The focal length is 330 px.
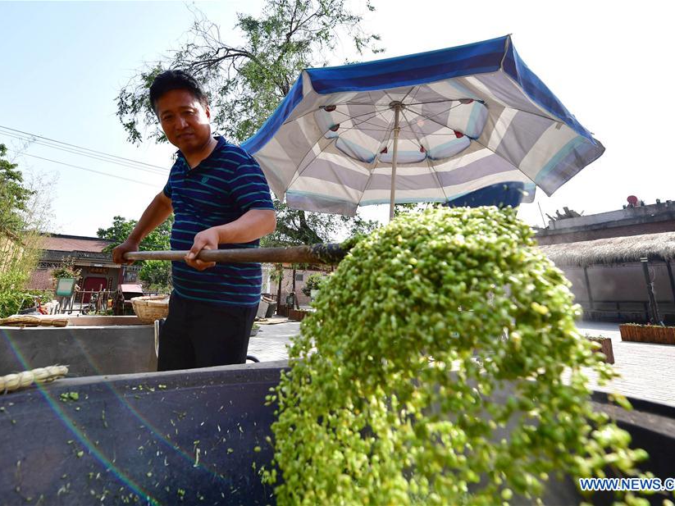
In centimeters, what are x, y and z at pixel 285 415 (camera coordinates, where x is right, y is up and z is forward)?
(-14, -46, 93)

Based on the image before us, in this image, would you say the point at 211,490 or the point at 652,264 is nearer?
the point at 211,490

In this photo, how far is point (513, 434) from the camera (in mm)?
524

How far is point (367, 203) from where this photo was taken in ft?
16.7

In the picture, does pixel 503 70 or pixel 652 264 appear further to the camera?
pixel 652 264

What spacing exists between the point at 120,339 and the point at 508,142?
4.46 metres

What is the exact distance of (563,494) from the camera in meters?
1.02

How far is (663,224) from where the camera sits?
16.0 metres

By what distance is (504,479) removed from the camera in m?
0.62

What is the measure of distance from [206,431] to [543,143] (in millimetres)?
4060

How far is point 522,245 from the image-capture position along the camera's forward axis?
0.81 meters

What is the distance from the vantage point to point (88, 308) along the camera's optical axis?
15.1m

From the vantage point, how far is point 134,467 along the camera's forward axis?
3.32 ft

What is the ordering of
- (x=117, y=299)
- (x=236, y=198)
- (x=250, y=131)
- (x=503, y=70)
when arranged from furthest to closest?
(x=117, y=299) > (x=250, y=131) > (x=503, y=70) > (x=236, y=198)

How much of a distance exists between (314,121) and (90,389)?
3742mm

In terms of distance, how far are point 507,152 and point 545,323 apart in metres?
3.94

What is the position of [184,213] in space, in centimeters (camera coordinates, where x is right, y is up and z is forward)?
(-89, 23, 193)

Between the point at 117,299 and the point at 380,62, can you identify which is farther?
the point at 117,299

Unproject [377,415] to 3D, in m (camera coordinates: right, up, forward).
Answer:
(0.09, -0.36, 0.74)

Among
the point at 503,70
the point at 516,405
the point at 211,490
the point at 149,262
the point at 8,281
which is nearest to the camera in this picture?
the point at 516,405

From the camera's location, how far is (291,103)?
9.43ft

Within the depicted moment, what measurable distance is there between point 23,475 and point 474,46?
3.24 meters

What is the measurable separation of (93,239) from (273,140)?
34883 mm
